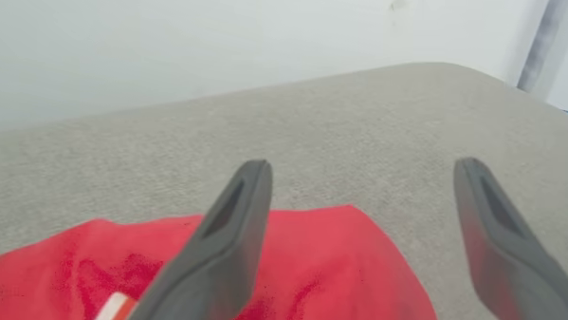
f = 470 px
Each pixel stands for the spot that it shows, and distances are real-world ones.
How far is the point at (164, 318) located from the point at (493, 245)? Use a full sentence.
The distance of the point at (164, 318) from the point at (493, 245) is about 5.3 centimetres.
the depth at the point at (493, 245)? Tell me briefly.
The depth of the point at (493, 245) is 7.4 centimetres.
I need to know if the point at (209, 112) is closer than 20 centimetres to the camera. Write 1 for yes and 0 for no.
0
